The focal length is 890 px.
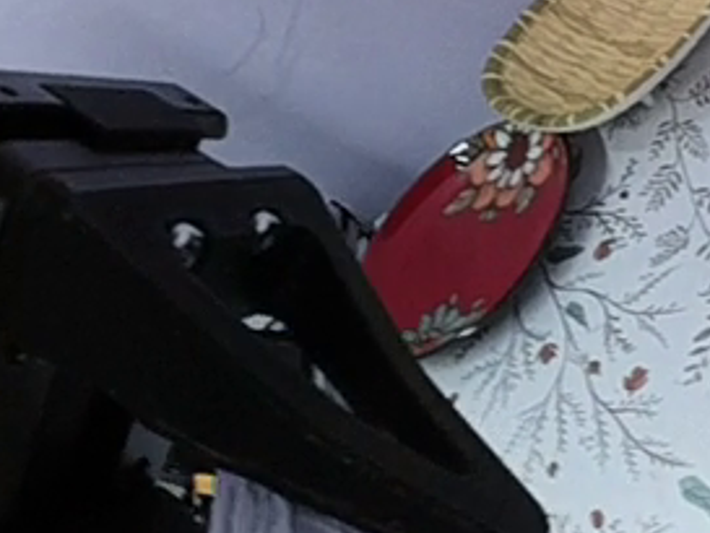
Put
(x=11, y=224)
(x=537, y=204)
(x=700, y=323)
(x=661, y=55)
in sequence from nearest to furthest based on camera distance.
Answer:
(x=11, y=224) → (x=700, y=323) → (x=661, y=55) → (x=537, y=204)

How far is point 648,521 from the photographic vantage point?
29.4cm

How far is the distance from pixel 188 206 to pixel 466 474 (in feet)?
0.172

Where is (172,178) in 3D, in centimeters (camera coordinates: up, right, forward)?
(1.2, -2.5, 12.2)

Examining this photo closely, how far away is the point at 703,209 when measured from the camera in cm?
36.5

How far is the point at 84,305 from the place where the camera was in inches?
4.22

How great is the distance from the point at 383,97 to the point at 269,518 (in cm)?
54.3

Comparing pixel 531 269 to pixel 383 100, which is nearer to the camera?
pixel 531 269

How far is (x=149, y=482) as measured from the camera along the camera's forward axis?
7.09 inches

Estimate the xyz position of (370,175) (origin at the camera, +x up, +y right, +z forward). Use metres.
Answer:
(0.068, 0.011, 0.667)

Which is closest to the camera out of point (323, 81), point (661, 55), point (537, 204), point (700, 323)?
point (700, 323)

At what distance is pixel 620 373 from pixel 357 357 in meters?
0.238

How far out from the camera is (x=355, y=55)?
0.606 m

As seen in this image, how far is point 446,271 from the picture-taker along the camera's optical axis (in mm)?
482

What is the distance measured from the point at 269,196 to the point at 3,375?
49 millimetres

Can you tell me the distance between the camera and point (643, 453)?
31.4cm

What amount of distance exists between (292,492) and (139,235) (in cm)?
3.7

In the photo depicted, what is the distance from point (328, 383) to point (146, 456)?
0.175 feet

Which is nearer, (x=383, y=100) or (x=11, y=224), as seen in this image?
(x=11, y=224)

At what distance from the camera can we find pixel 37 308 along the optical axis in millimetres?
109

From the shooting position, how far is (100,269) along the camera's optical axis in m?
0.105

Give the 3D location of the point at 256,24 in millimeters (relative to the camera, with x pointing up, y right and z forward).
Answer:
(164, -71, 592)

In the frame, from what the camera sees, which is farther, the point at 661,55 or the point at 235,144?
the point at 235,144
